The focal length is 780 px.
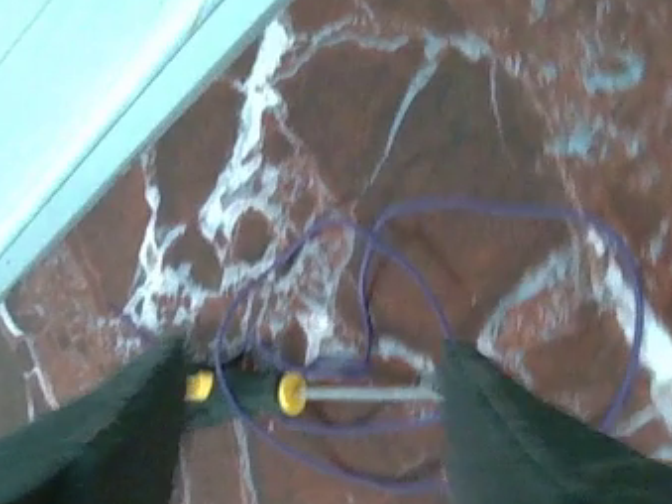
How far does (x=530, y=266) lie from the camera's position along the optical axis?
0.738 ft

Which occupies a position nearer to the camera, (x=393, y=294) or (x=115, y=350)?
(x=393, y=294)

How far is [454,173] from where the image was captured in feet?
0.784

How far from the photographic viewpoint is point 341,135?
0.267 metres

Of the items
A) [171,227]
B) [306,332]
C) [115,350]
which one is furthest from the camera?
[115,350]

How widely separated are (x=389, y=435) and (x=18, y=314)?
25.2cm

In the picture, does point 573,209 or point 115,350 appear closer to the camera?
point 573,209

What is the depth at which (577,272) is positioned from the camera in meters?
0.216

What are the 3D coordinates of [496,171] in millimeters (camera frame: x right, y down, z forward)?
(47, -24, 230)

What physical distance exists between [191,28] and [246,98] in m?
0.043

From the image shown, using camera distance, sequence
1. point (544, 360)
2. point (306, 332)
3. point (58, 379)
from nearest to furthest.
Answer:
point (544, 360) → point (306, 332) → point (58, 379)

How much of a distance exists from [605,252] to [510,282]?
3.0 cm

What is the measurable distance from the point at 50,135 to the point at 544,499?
12.91 inches

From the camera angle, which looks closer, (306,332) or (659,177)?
(659,177)

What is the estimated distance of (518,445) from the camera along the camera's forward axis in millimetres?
93

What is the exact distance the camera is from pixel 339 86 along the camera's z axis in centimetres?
26.6

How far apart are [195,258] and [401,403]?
113 mm

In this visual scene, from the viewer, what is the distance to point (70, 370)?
391 mm

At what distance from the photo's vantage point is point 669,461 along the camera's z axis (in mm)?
203

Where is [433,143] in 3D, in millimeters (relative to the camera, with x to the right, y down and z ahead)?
(30, -34, 243)

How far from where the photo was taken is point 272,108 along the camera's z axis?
0.941 ft

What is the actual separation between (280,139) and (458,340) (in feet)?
0.328

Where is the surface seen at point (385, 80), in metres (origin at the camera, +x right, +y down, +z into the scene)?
(0.016, -0.056, 0.253)
